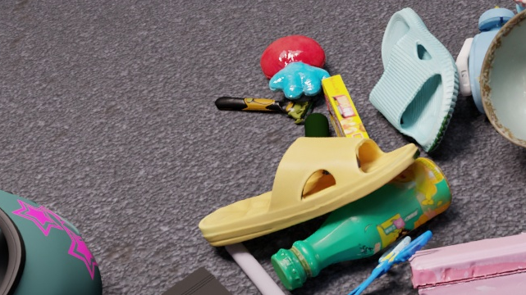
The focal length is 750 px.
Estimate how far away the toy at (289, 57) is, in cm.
105.7
